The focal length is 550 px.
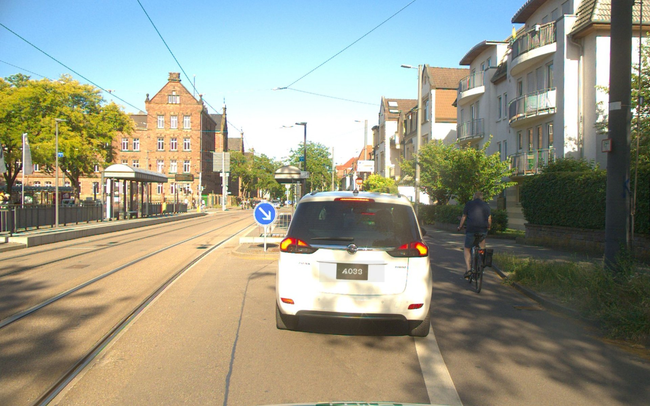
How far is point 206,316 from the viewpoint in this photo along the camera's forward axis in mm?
7266

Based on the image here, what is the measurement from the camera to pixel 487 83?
35.0m

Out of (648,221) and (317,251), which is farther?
(648,221)

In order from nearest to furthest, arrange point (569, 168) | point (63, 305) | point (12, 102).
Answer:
point (63, 305), point (569, 168), point (12, 102)

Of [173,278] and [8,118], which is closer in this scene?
[173,278]

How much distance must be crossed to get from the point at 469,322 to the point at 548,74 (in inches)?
896

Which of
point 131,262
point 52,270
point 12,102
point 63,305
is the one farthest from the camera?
point 12,102

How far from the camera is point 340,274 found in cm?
595

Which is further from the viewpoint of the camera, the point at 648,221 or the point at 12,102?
the point at 12,102

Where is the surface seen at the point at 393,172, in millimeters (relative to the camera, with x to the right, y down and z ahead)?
(7733, -3257, 67111)

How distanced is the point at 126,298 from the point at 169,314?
1.60 m

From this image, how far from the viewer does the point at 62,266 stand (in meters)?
12.8

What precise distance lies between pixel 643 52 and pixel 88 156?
52.2 meters

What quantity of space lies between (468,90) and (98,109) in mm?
39879

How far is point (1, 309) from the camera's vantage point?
7.68 m

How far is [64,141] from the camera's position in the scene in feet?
164

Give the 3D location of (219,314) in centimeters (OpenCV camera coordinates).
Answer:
(-151, 148, 740)

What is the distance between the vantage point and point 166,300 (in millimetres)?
8404

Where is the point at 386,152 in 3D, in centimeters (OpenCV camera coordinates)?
(692, -555, 6708)

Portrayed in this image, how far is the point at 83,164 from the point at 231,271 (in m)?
47.3

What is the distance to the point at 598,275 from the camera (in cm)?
783

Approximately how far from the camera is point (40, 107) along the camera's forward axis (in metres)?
54.9

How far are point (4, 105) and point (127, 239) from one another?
3835 cm
